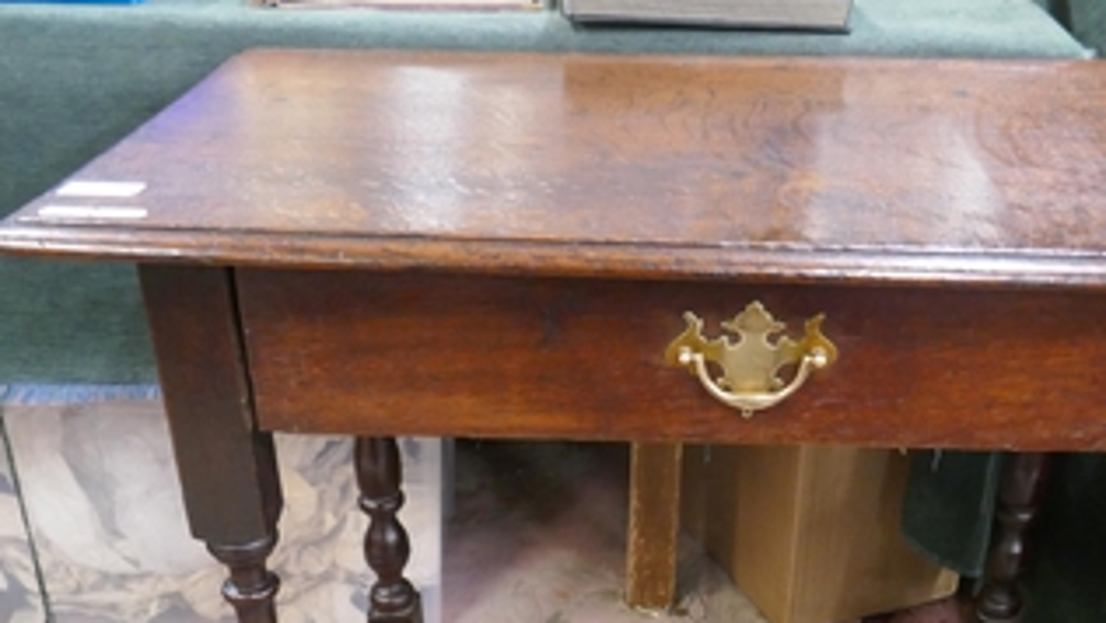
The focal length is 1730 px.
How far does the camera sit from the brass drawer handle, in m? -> 1.02 m
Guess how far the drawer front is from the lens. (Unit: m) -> 1.05 m
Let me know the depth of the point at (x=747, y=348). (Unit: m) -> 1.02 m
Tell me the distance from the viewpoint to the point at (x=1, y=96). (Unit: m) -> 1.36 m
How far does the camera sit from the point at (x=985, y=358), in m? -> 1.03 m
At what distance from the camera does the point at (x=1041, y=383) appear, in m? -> 1.04 m
